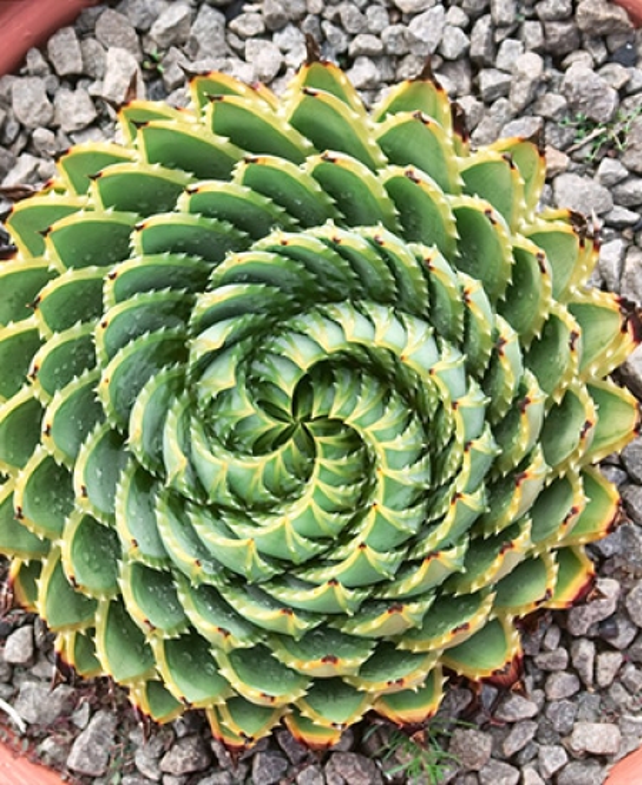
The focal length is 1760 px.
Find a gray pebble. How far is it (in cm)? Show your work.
Position in the image: (93, 745)
Endpoints: (80, 772), (109, 711)
Span in pixels = sqrt((109 - 80)^2 + (772 - 711)^2) = 68 px
Real span ≈ 3.3 cm
Distance = focal length * real span / span in pixels = 1760 * 3.3 / 68 = 85.4 cm
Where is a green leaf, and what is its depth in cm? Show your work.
Position in the image: (187, 236)
Endpoints: (134, 233), (246, 240)
Span in pixels = sqrt((246 - 134)^2 + (240 - 233)^2) = 112 px
Real span ≈ 4.7 cm
Distance = focal length * real span / span in pixels = 1760 * 4.7 / 112 = 73.9 cm
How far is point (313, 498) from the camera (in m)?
0.738
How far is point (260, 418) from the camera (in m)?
0.764
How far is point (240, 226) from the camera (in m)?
0.760
